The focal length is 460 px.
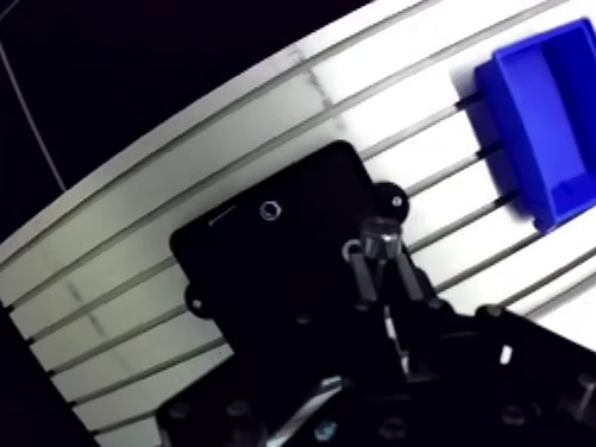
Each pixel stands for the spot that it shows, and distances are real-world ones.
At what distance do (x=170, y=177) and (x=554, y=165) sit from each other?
0.381m

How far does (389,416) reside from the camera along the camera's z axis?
0.082 m

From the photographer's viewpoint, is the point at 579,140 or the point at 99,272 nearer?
the point at 579,140

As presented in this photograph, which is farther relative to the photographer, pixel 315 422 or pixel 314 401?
pixel 314 401

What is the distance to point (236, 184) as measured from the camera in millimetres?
434

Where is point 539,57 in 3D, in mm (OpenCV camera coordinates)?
(233, -161, 376)

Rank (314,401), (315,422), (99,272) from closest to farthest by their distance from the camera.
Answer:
1. (315,422)
2. (314,401)
3. (99,272)

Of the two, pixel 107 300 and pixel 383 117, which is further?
pixel 107 300

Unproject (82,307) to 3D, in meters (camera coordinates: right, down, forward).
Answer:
(-0.251, 0.097, 0.485)

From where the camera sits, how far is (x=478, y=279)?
16.86 inches

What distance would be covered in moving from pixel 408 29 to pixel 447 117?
0.296 ft

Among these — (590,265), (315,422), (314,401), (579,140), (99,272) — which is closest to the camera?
(315,422)

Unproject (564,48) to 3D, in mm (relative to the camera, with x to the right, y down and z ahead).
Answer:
(243, -161, 343)

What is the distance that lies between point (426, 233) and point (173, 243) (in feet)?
0.803

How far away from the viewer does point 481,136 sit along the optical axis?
40.0 cm

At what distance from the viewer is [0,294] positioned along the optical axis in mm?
494

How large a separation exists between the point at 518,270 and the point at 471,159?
0.122 meters

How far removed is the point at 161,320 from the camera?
0.476 meters

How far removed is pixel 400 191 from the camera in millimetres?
411

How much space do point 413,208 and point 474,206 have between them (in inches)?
2.36

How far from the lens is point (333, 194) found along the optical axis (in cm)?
41.7

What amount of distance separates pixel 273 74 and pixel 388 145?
127mm

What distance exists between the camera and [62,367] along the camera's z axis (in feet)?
1.665
